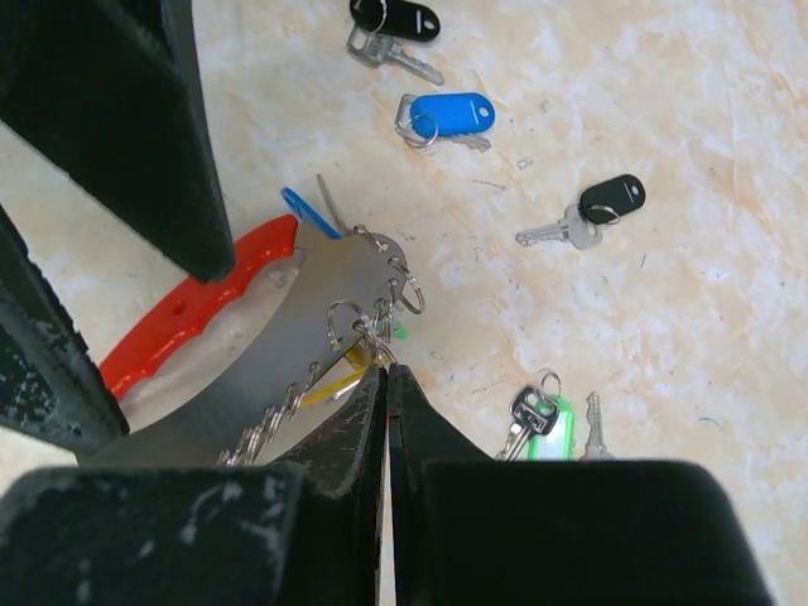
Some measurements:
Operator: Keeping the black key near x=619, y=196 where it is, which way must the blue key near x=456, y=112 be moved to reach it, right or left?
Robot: right
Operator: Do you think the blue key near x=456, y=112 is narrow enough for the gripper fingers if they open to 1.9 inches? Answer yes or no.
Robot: Yes.
